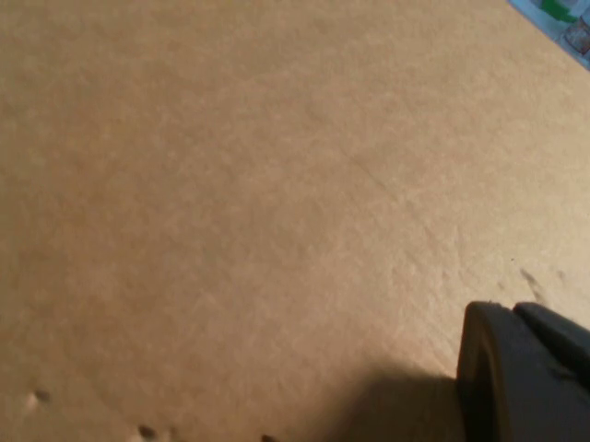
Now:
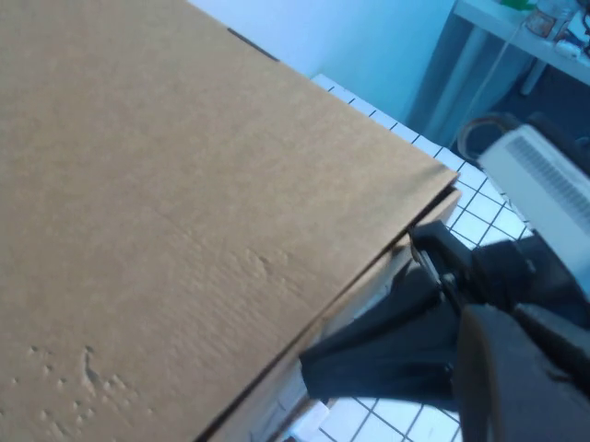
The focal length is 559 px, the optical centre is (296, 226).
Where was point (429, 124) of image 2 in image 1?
hidden
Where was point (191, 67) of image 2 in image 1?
out of view
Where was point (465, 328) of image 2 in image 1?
on the gripper
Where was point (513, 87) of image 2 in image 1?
hidden
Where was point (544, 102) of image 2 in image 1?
hidden
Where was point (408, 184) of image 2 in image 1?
out of view
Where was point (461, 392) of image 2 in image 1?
on the gripper
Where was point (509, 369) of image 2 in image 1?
on the gripper
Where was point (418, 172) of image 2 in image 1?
out of view
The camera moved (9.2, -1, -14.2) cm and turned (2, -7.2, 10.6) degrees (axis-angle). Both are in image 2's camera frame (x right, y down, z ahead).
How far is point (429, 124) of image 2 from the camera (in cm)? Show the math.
Match in image 1: hidden, so can't triangulate
Depth by eye: about 141.5 cm
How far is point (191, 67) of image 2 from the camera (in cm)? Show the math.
Match in image 1: out of view, so can't triangulate
Depth by eye: about 35.3 cm
